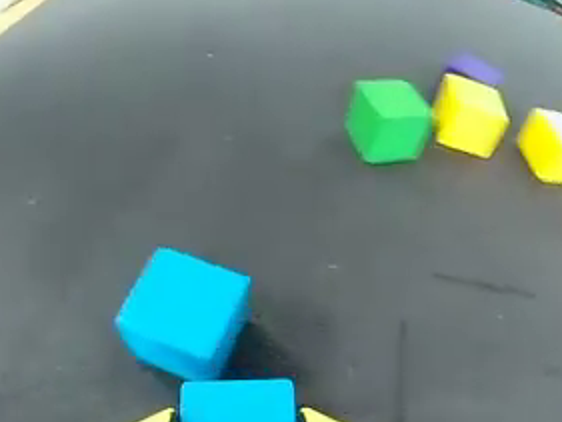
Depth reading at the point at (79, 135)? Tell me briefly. The point at (79, 135) appears at a camera distance of 20.5 cm.
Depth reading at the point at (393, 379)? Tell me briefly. The point at (393, 379) appears at a camera distance of 13.7 cm.
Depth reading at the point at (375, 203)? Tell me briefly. The point at (375, 203) appears at a camera distance of 19.0 cm.
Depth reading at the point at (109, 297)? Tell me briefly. The point at (109, 297) appears at a camera distance of 14.8 cm.
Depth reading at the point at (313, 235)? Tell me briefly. The point at (313, 235) appears at a camera distance of 17.5 cm.
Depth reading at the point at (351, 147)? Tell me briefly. The point at (351, 147) appears at a camera distance of 21.3 cm.
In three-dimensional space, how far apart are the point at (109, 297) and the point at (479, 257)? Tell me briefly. The estimated distance from the point at (479, 257) to the point at (109, 297) is 15.8 cm.
